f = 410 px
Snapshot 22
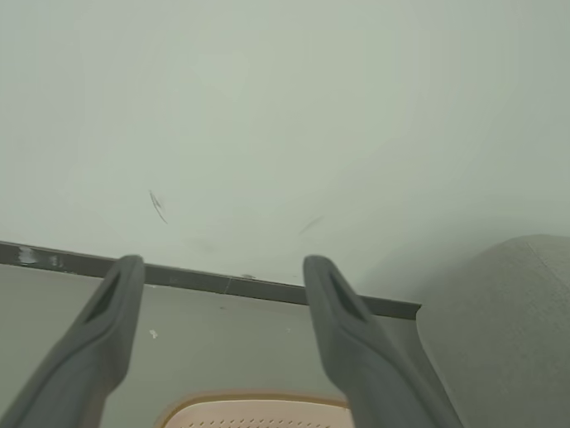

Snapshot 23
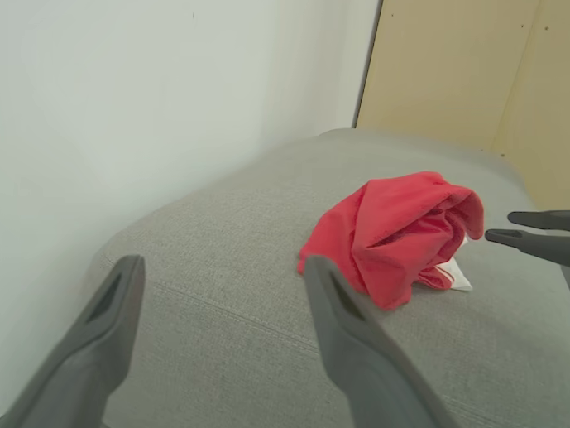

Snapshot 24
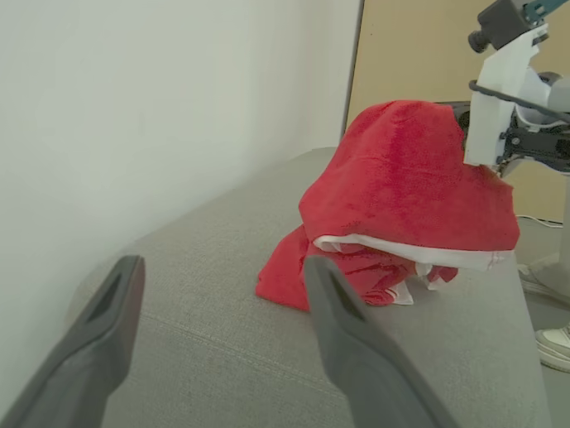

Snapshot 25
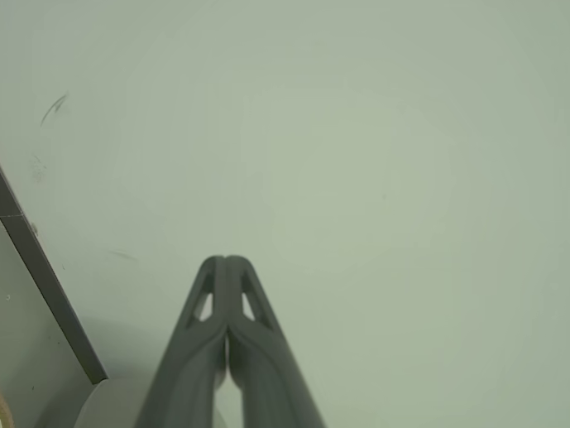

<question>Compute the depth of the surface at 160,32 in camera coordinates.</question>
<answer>about 17.9 inches</answer>
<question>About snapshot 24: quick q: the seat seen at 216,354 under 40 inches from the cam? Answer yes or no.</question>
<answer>yes</answer>
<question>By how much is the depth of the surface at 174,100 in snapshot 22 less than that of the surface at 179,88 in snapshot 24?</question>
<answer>8.5 inches</answer>
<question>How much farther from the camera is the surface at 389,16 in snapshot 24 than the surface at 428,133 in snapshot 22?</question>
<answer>46.4 inches</answer>
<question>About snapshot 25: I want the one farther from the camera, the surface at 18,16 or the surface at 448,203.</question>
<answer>the surface at 448,203</answer>
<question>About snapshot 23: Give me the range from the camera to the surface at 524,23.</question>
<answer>about 64.2 inches</answer>
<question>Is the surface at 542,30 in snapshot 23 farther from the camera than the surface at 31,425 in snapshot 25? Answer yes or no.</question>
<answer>yes</answer>
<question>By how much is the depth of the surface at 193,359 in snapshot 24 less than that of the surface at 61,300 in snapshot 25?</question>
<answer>11.6 inches</answer>
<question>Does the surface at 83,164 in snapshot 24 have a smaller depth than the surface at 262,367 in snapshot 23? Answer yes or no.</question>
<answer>no</answer>
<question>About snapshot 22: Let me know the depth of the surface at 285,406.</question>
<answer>about 17.6 inches</answer>
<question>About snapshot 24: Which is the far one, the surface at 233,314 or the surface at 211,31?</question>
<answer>the surface at 211,31</answer>
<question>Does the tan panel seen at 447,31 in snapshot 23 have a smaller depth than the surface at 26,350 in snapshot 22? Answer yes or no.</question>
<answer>no</answer>
